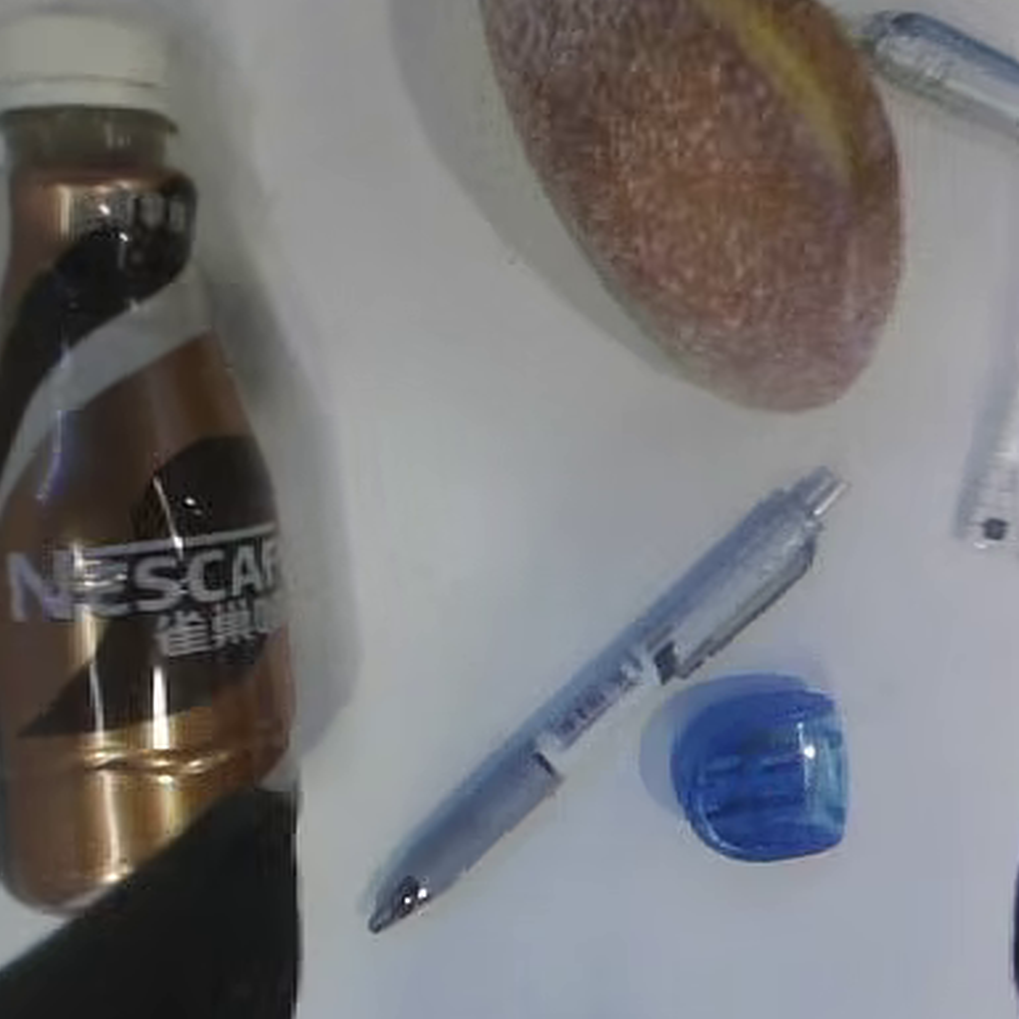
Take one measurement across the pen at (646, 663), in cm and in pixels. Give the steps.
Actual size ~ 14.8 cm
Opposite edges: (369, 919), (843, 481)
Size in the image = sqrt((843 - 369)**2 + (919 - 481)**2) = 645 px
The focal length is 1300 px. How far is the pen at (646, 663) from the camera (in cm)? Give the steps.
Depth = focal length * actual size / size in the image = 1300 * 14.8 / 645 = 29.8 cm
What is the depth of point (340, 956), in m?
0.301
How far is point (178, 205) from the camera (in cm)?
24.2
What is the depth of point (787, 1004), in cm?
32.1
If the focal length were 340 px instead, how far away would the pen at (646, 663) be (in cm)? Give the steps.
Depth = focal length * actual size / size in the image = 340 * 14.8 / 645 = 7.8 cm
